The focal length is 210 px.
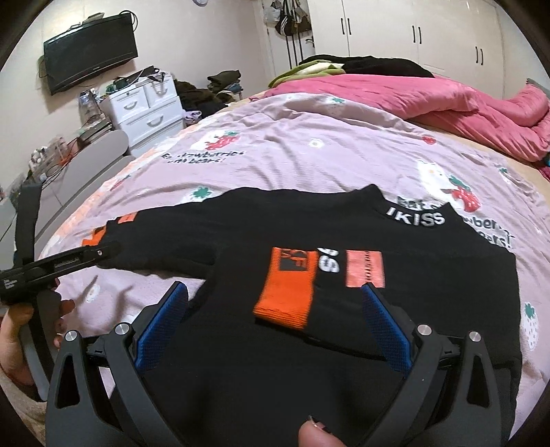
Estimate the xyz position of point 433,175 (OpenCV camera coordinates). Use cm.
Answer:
(32.5, -10.1, 32.8)

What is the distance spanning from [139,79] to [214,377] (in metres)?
1.72

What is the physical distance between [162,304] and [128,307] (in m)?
0.18

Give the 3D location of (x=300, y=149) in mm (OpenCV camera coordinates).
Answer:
(56, -160, 420)

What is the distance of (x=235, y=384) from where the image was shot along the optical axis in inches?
5.45

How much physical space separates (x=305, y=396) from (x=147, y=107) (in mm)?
1667

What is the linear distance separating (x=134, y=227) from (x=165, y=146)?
1.493 feet

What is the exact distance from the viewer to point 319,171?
0.36 meters

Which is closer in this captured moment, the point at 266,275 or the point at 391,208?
the point at 266,275

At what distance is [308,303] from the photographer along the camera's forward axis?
184mm

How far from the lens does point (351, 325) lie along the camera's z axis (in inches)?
6.44

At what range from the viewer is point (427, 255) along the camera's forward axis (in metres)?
0.20

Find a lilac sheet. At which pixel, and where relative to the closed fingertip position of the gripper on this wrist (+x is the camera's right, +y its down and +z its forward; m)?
(309,161), offset (0.067, -0.159, 0.255)

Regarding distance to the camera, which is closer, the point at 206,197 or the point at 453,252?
the point at 453,252

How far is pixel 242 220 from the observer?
10.89 inches

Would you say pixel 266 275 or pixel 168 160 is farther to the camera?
pixel 168 160

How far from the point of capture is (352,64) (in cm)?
74.7

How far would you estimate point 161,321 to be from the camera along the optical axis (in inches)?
3.02
